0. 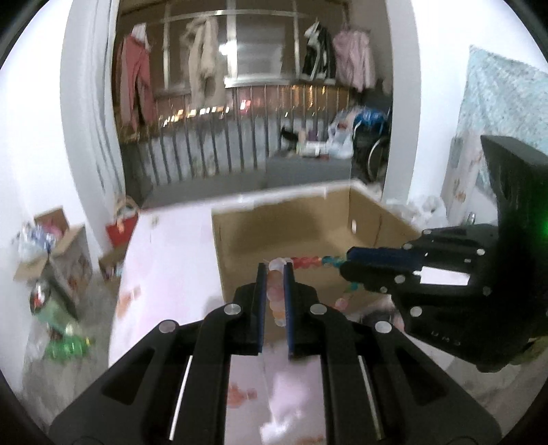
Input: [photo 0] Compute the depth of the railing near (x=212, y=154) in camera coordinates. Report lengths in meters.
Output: About 2.22 m
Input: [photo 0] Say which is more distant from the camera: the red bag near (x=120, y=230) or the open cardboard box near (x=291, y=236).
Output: The red bag
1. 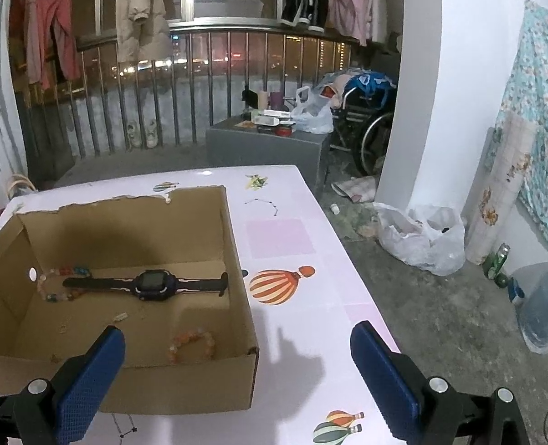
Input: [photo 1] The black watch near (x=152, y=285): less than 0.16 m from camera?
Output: No
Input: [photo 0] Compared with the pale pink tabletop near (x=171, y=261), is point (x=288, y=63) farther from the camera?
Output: Yes
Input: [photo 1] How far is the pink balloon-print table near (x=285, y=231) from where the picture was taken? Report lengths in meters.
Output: About 0.45 m
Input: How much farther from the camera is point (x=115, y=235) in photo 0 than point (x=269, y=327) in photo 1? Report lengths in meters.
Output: 0.74 m
